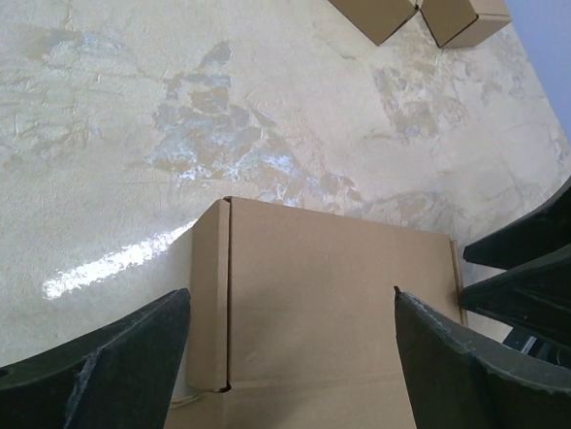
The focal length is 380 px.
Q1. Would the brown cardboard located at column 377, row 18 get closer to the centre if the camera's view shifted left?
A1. no

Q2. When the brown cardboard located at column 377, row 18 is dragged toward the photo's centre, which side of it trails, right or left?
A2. right

